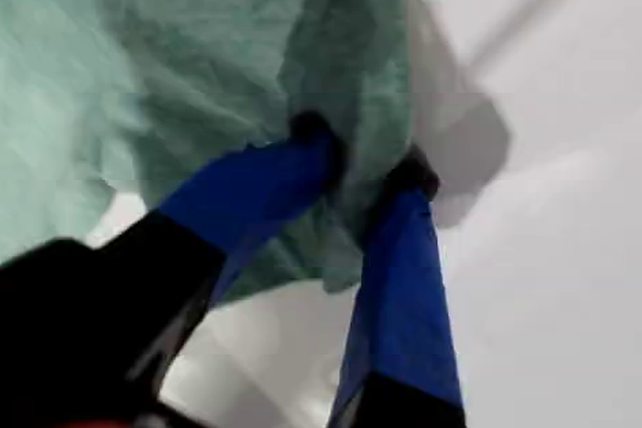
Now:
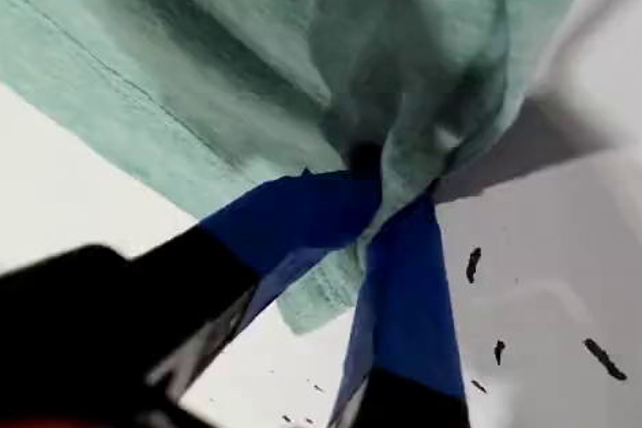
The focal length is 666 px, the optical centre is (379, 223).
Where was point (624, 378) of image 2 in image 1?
hidden
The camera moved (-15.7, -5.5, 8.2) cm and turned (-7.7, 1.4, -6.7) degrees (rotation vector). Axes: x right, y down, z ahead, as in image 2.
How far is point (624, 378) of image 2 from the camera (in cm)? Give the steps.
Same point in image 1: hidden, so can't triangulate
Estimated depth ~ 17.6 cm
